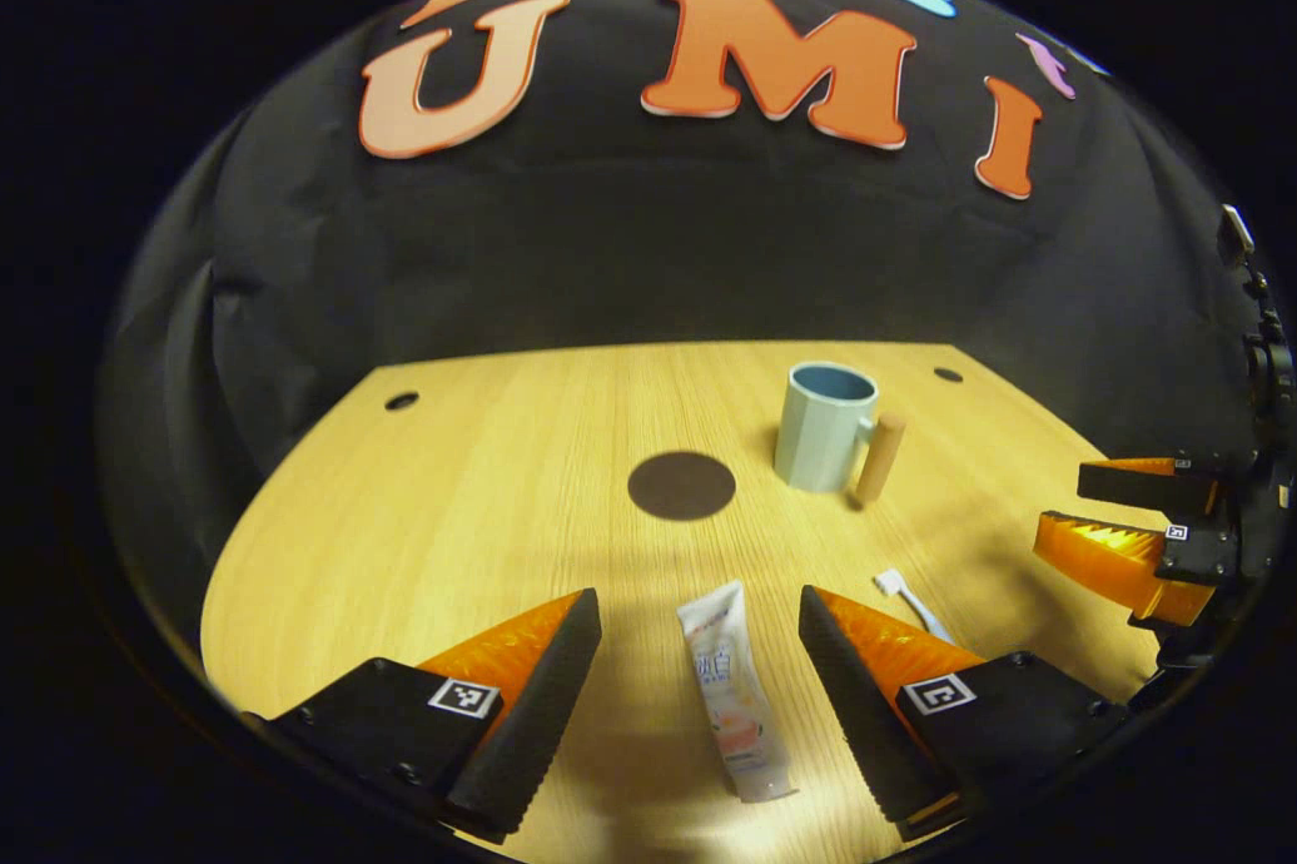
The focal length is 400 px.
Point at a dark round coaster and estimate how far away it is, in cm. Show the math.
Position in the image: (680, 482)
Edges: (629, 485), (735, 485)
Size in the image = 735 − 629 = 106 px
Physical size ≈ 8.5 cm
Depth = focal length × physical size / size in the image = 400 × 8.5 / 106 = 32.1 cm
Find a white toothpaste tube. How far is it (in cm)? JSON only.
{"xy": [730, 649], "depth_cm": 18.2}
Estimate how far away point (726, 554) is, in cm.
25.7
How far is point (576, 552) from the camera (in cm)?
25.0
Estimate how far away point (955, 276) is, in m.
0.512
